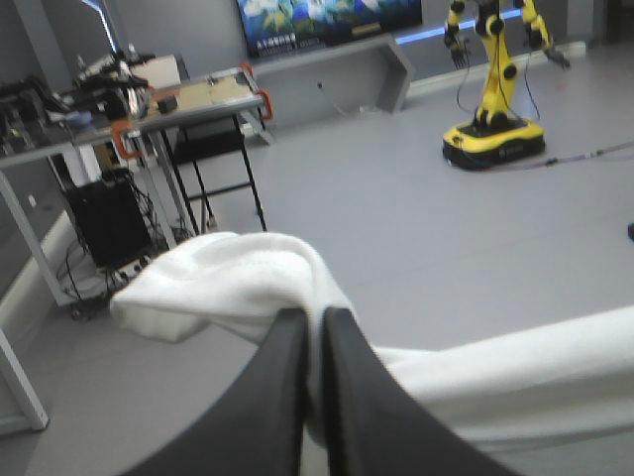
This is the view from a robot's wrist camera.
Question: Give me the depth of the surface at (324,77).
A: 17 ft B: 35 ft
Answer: A

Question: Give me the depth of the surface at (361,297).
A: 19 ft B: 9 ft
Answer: B

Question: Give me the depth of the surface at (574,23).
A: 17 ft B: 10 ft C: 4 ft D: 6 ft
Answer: A

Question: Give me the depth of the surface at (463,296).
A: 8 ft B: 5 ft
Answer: A

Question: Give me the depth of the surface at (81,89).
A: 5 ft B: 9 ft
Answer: B

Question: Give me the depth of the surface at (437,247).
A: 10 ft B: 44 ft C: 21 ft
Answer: A

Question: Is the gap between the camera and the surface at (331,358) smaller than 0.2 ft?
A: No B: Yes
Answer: A

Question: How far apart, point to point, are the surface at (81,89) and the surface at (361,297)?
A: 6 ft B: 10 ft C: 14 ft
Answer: A

